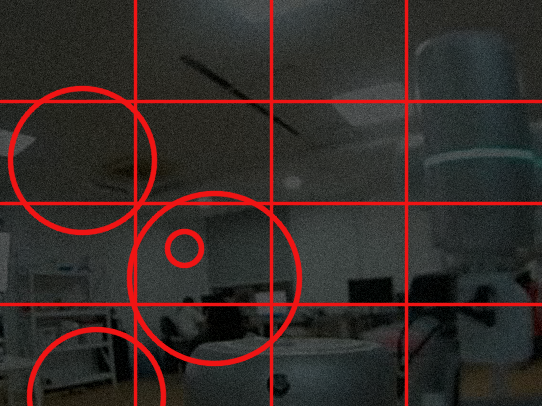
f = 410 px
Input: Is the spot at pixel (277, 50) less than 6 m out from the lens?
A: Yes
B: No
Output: A
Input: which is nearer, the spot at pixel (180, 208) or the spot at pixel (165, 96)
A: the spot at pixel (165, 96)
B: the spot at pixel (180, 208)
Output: A
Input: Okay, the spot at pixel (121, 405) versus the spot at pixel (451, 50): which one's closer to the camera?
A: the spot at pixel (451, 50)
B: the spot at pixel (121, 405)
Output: A
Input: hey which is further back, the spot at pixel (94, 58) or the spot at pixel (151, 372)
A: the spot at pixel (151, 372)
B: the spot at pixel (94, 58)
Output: A
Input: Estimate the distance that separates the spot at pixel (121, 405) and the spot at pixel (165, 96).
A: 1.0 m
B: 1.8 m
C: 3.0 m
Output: C
